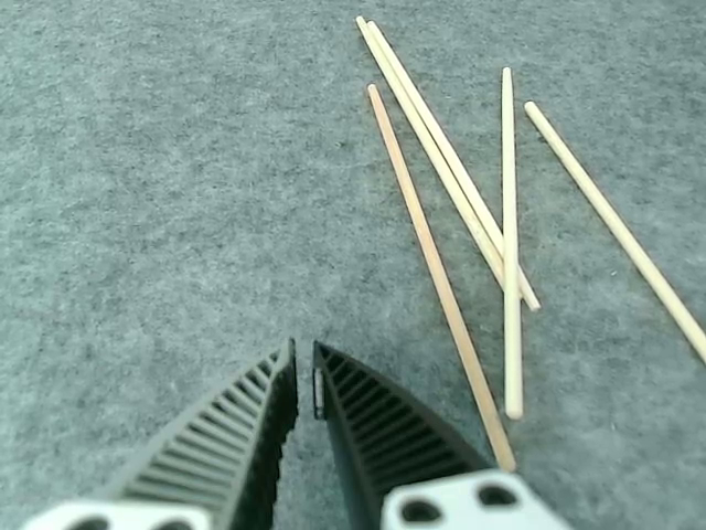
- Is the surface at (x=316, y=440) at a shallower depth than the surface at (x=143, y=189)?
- yes
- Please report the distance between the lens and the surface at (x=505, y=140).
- That's 245 millimetres.
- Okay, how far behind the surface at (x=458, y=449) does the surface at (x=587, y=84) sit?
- 184 millimetres, approximately.
